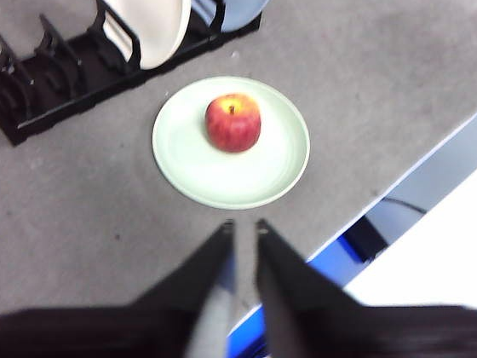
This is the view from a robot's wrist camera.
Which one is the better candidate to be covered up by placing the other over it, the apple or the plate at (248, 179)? The apple.
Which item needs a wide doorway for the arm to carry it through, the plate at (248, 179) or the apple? The plate.
